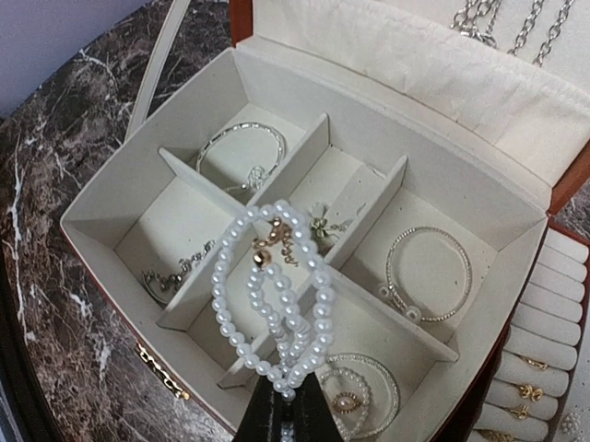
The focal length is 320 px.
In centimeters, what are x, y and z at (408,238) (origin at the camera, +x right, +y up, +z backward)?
(7.6, -1.1, -18.6)

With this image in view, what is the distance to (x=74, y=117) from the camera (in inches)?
11.64

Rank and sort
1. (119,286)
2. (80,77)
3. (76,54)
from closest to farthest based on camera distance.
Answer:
(119,286), (80,77), (76,54)

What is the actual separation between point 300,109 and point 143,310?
161 millimetres

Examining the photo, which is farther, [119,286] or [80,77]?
[80,77]

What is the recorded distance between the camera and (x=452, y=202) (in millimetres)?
173

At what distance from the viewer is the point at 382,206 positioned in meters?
0.18

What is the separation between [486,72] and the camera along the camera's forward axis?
11.7 centimetres

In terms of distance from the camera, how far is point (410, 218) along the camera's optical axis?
19.0 cm

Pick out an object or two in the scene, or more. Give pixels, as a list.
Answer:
- open case [92, 241]
- looped pearl strand [272, 295]

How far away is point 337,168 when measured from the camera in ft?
0.69

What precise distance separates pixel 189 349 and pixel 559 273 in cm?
22.7

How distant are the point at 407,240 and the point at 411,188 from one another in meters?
0.03

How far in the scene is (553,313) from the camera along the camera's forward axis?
0.14 m

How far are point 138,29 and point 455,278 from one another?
1.519ft

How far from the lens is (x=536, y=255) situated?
11.7 cm

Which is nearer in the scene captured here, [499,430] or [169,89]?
[499,430]

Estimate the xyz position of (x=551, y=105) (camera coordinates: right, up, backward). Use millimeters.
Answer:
(124, 54, -105)
